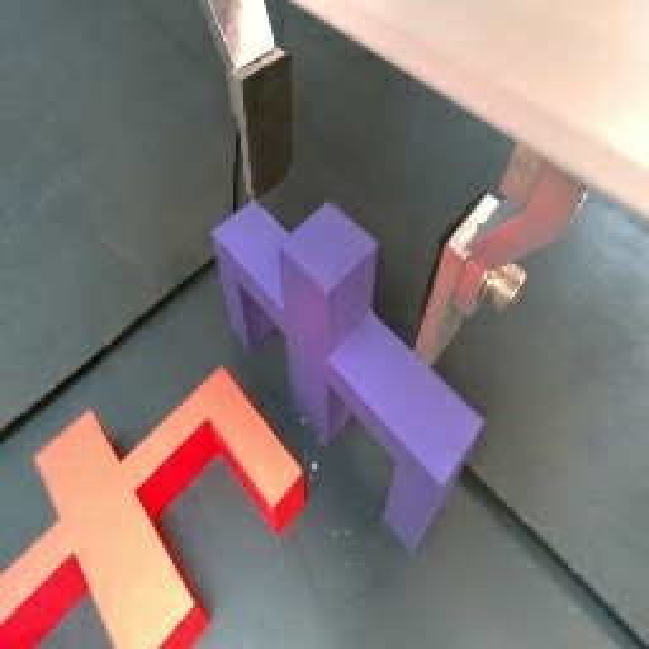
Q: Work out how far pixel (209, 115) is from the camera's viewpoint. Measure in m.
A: 0.297 m
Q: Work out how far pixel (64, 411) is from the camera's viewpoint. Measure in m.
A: 0.245 m
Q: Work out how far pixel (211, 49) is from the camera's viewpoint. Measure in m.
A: 0.298 m
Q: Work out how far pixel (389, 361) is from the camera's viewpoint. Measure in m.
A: 0.179 m
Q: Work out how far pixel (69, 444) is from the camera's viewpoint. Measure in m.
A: 0.202 m
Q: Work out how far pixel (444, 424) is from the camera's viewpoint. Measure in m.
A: 0.164 m
